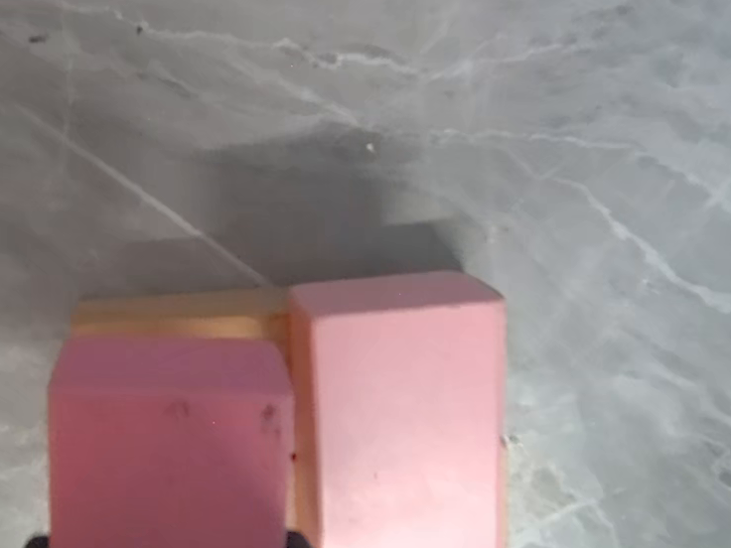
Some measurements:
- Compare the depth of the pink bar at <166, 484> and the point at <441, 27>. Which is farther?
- The point at <441, 27>
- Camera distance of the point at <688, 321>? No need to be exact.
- 158 mm
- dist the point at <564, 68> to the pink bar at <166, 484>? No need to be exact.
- 101 mm
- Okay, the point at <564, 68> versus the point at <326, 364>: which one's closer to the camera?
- The point at <326, 364>
